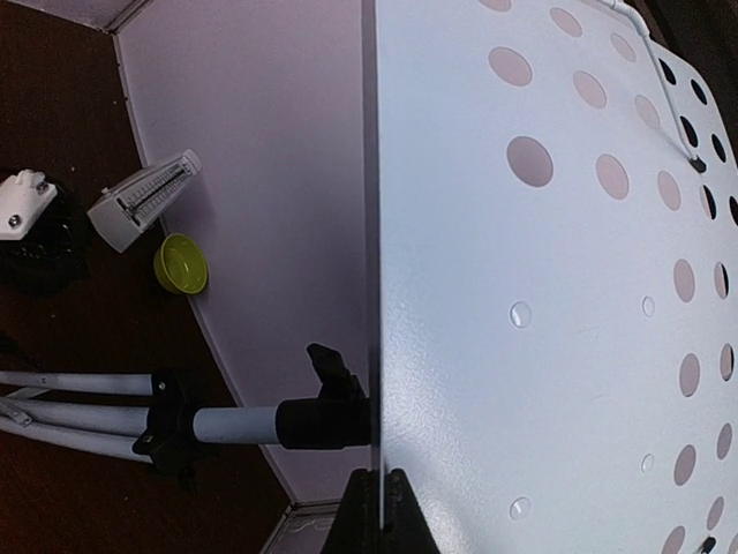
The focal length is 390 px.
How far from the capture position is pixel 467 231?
0.384 ft

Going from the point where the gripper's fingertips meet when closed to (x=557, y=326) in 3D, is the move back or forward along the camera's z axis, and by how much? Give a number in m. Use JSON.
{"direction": "forward", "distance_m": 0.027}

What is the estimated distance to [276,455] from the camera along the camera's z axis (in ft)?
2.428

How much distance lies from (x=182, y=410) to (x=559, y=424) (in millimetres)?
168

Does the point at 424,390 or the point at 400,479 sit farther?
the point at 424,390

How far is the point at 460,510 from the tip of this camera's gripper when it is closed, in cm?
2.9

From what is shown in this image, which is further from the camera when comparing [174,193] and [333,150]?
[333,150]

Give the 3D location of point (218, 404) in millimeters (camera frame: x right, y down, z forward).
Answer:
(-289, 240, 659)

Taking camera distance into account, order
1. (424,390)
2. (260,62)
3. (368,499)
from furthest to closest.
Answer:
(260,62) > (424,390) > (368,499)

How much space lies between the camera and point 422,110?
12.1cm

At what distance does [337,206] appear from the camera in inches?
24.93

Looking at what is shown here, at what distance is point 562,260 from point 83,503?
1.835ft

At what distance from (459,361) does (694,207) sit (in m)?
0.154

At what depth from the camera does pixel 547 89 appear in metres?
0.136

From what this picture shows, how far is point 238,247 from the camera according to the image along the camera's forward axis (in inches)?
26.77

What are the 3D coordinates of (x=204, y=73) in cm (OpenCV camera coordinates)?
(-32.7, -38.7, 63.7)

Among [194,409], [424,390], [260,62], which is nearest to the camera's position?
[424,390]

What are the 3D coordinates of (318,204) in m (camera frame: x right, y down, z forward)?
(-0.092, -0.115, 0.638)

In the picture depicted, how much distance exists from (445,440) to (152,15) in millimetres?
961

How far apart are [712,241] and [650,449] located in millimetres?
111

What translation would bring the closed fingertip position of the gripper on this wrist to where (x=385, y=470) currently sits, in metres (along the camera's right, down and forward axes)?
(0.001, -0.003, 0.003)

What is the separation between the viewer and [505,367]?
0.112 metres

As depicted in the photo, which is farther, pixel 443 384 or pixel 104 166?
pixel 104 166

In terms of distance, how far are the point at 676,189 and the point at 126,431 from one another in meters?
0.317

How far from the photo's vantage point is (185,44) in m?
0.634

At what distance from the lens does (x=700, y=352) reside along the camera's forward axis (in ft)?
0.452

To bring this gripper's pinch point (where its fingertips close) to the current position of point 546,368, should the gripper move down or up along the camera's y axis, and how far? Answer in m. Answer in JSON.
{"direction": "up", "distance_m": 0.024}
